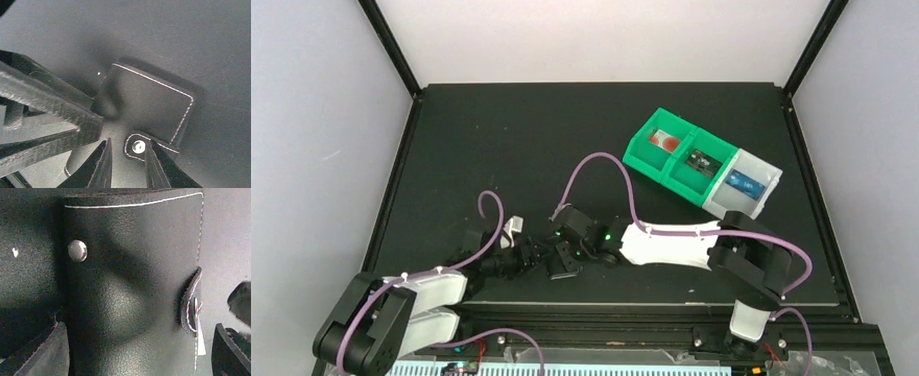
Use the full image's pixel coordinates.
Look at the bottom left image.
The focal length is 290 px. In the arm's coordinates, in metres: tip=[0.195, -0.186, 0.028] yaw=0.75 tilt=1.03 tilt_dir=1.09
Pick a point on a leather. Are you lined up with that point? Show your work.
Leather: at (131, 284)
Spot straight below the gripper: (131, 339)
Gap right in the picture ≈ -0.001 m
Gap up in the picture ≈ 0.020 m
Picture right, in the arm's axes = (cos(yaw), sin(yaw)) = (cos(0.75), sin(0.75)) = (0.732, 0.682)
Picture up, in the arm's axes = (-sin(yaw), cos(yaw)) = (-0.682, 0.732)
Move = gap right · picture right + gap up · picture up = -0.001 · (0.732, 0.682) + 0.020 · (-0.682, 0.732) = (-0.014, 0.014) m
Goal = tip + move = (0.195, -0.186) + (-0.014, 0.014) = (0.181, -0.172) m
Distance to move = √((-0.014)² + 0.014²) = 0.01980 m
Lined up (within 0.02 m)? 0.01980 < 0.02, so yes
